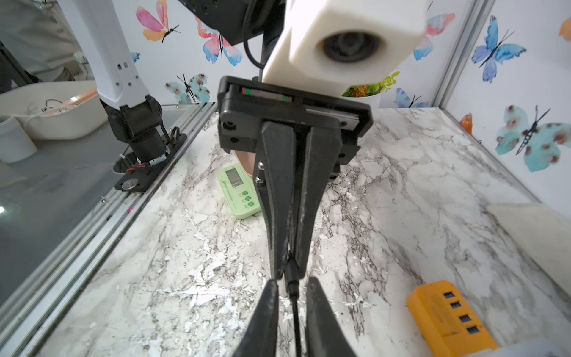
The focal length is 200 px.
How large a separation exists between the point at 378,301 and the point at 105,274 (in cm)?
39.1

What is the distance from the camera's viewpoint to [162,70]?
65.3cm

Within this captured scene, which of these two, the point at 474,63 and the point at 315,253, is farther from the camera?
the point at 474,63

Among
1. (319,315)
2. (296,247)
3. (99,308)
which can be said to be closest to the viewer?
(319,315)

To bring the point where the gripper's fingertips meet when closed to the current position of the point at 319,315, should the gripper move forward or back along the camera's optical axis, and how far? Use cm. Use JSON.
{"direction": "back", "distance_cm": 2.6}

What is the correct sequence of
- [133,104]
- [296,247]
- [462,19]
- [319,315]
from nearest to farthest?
[319,315]
[296,247]
[133,104]
[462,19]

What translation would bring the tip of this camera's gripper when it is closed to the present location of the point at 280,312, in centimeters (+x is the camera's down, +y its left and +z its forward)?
(10.7, 0.8, 15.4)

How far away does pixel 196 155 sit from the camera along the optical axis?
19.61 inches

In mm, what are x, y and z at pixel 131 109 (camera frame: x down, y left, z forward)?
(-123, 301, 385)

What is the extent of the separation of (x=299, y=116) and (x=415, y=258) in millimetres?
289

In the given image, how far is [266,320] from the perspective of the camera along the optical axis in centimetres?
6.9

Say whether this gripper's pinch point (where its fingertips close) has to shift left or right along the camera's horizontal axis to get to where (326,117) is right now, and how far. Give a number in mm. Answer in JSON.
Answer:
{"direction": "right", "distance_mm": 22}

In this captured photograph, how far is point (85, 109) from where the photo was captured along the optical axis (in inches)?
22.56

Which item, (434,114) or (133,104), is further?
(434,114)

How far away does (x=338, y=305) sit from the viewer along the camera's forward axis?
0.252 meters

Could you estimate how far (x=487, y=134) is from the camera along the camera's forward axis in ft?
1.560

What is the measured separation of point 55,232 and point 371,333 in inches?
21.00

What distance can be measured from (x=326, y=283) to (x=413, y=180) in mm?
263

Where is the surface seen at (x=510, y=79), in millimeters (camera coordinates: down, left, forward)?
(-193, -475, 423)

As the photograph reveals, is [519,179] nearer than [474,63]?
Yes

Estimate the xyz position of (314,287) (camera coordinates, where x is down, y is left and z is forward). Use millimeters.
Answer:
(44, -12, 85)

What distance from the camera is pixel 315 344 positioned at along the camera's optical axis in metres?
0.066

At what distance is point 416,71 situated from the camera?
0.591m

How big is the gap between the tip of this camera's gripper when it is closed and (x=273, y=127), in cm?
7.5

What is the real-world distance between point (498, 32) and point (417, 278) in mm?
556

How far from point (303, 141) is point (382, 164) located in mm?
374

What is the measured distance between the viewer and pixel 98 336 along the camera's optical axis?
9.67 inches
